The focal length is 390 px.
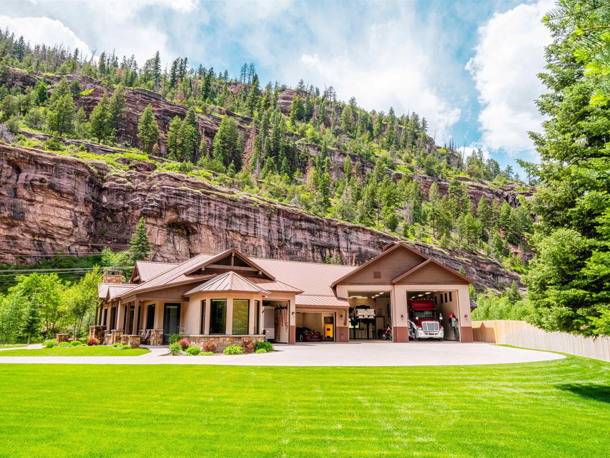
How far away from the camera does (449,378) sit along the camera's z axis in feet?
38.2

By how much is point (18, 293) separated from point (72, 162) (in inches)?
1273

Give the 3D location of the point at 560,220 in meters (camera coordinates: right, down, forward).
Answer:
(7.18, -0.23, 11.08)

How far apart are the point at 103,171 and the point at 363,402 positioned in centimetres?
6787

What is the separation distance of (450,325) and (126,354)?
2486cm

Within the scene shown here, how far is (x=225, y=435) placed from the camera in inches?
238

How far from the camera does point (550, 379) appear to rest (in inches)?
476

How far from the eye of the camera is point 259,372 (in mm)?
12269

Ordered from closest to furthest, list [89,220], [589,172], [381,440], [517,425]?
[381,440], [517,425], [589,172], [89,220]

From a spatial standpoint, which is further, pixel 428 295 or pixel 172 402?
pixel 428 295

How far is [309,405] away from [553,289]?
22.4ft

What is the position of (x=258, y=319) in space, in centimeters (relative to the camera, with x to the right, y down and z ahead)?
(-264, 520, 2228)

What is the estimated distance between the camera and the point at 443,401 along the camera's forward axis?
8624 mm

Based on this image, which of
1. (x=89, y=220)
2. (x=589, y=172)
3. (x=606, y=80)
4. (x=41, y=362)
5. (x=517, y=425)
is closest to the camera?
(x=606, y=80)

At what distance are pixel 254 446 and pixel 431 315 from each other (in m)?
29.1

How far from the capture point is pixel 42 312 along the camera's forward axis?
34.6 metres

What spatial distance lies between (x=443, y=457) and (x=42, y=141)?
81.7 metres

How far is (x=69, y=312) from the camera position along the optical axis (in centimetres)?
3642

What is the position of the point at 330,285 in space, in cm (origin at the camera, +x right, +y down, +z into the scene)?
(220, 480, 3332)

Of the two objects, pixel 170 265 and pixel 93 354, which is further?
pixel 170 265

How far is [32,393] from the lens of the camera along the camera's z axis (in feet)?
27.9

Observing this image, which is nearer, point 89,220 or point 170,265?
point 170,265

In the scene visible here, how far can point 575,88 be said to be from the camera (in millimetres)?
10562
